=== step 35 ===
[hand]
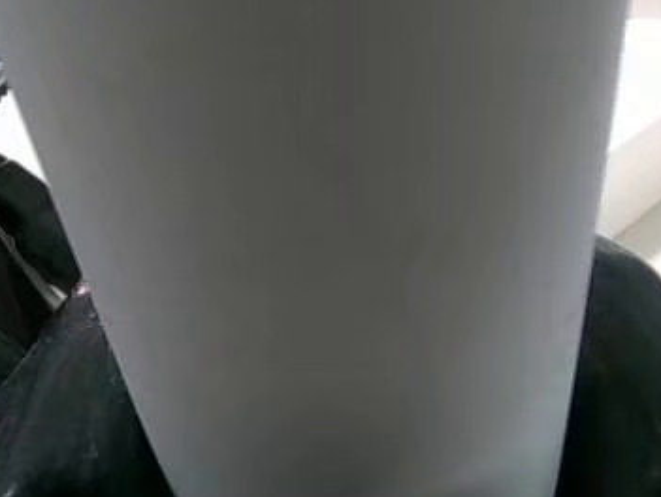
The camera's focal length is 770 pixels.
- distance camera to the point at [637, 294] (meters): 0.067
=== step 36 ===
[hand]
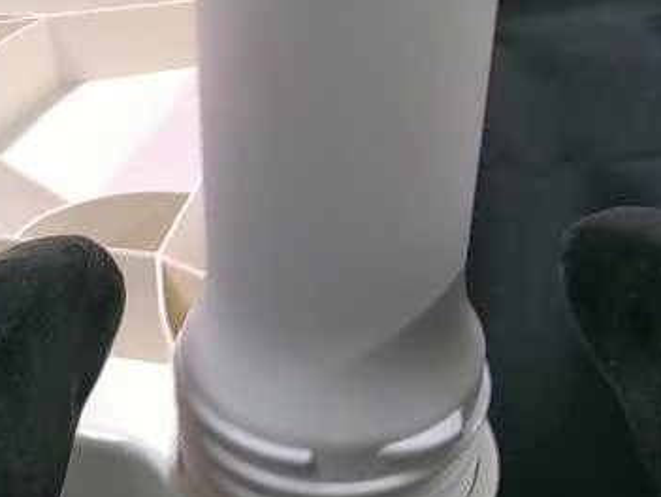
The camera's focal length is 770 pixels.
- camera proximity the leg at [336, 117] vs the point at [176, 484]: leg at [336, 117]
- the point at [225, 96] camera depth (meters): 0.083
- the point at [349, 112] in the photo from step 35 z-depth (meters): 0.049
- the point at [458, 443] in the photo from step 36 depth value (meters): 0.104
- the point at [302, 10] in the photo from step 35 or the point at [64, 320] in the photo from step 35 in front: point at [302, 10] in the photo from step 35
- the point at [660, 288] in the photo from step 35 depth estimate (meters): 0.068
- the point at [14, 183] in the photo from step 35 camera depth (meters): 0.160
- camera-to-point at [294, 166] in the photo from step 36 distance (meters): 0.082
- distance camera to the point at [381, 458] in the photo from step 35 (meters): 0.055
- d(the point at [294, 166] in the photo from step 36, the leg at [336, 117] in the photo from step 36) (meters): 0.007
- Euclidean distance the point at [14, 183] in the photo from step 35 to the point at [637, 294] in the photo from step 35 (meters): 0.134
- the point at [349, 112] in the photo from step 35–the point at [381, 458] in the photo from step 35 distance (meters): 0.024
